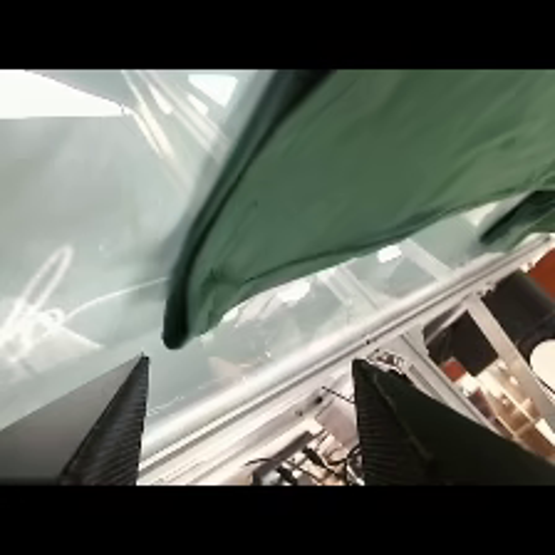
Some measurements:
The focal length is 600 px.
lens-to-spot at pixel [102, 142] distance (centimetres) = 13.5
est. distance the spot at pixel [216, 137] to the spot at pixel [102, 142] (centimetres) = 3.6
the spot at pixel [216, 182] camera distance (centimetres) = 17.8
camera-to-spot at pixel [28, 221] distance (centimetres) = 14.0
sensor-to-spot at pixel [288, 199] distance (centimetres) = 21.5
closer one (the spot at pixel [157, 192], the spot at pixel [100, 167]) = spot at pixel [100, 167]
camera-to-spot at pixel [216, 137] distance (centimetres) = 16.1
